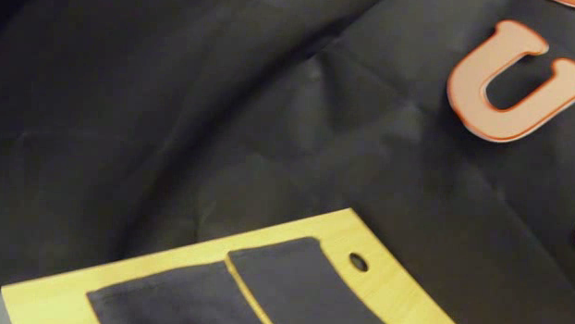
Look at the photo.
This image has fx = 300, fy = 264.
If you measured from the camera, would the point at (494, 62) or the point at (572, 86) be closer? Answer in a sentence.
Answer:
Between the point at (494, 62) and the point at (572, 86), the one closer to the camera is the point at (572, 86).
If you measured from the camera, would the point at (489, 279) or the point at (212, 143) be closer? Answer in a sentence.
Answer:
Between the point at (489, 279) and the point at (212, 143), the one closer to the camera is the point at (489, 279).
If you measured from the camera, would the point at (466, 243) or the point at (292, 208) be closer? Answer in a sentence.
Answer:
Between the point at (466, 243) and the point at (292, 208), the one closer to the camera is the point at (466, 243).
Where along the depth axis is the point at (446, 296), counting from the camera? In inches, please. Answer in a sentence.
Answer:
The point at (446, 296) is at a depth of 24.2 inches.
